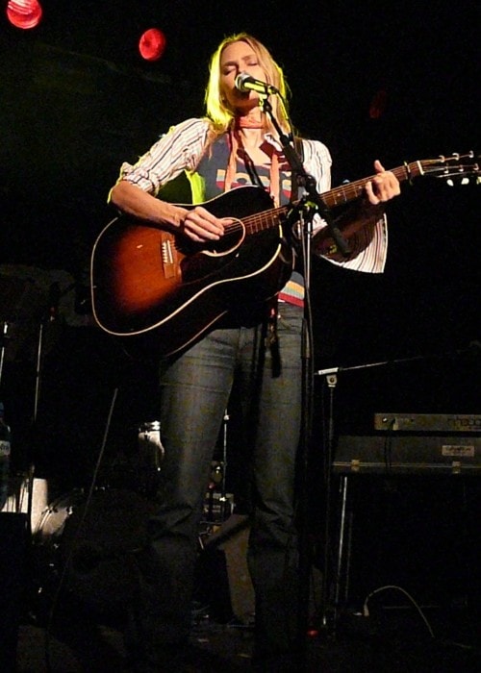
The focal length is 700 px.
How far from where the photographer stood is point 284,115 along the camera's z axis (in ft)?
7.09

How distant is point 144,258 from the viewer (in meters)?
2.18

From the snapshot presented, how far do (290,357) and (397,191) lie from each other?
60cm

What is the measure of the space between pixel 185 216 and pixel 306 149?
505mm

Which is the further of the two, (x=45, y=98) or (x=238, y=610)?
(x=45, y=98)

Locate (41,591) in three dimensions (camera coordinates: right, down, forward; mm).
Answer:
(-933, 1200, 3305)

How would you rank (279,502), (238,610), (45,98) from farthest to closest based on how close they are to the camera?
(45,98) > (238,610) > (279,502)

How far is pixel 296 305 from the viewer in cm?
217

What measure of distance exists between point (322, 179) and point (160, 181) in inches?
20.9

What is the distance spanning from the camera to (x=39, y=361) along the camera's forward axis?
3.71 m

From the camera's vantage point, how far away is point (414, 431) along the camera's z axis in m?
3.42

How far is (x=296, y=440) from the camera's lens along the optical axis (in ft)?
6.89

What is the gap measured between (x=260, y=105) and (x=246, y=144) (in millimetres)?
219

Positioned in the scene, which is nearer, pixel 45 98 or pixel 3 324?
pixel 3 324

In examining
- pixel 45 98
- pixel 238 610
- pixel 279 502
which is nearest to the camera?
pixel 279 502

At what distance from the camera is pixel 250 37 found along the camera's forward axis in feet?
7.89

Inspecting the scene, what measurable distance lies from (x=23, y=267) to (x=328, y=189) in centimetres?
367

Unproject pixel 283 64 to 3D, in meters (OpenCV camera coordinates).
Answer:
(0.26, -1.66, 4.29)

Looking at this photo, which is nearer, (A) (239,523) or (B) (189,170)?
(B) (189,170)

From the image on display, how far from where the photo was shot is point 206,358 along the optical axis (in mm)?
2049

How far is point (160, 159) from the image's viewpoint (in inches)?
87.5

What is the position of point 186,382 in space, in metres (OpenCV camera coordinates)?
(-0.16, 0.13, 2.03)

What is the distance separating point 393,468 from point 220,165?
177 cm
